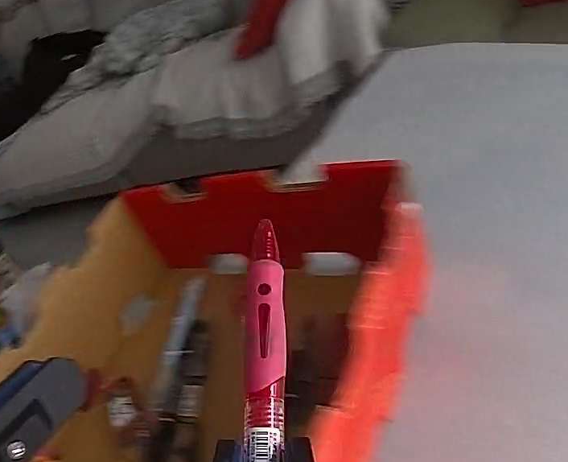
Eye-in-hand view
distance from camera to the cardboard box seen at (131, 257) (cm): 40.9
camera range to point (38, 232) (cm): 184.5
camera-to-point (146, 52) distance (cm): 155.2
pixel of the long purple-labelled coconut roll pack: no long purple-labelled coconut roll pack visible
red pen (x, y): (264, 419)
